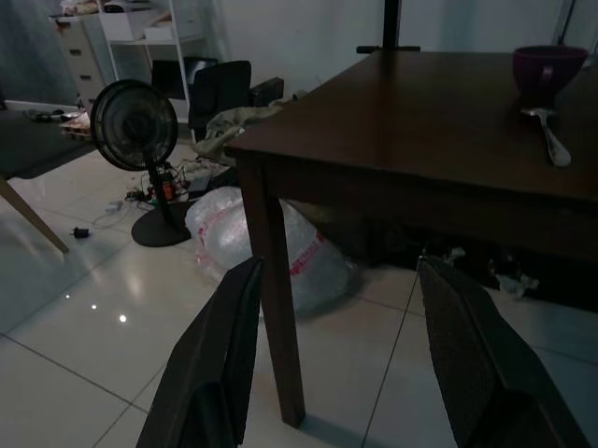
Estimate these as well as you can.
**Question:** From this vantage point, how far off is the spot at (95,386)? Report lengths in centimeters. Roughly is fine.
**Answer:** around 97 centimeters

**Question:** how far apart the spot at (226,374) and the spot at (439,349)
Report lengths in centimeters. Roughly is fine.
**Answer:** around 5 centimeters

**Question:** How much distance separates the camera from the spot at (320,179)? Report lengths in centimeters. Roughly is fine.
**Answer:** around 44 centimeters

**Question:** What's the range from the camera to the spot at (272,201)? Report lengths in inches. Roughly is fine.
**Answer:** around 20 inches

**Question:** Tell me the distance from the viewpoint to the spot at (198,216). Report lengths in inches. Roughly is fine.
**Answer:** around 47 inches

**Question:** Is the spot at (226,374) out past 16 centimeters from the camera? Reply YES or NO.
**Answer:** NO

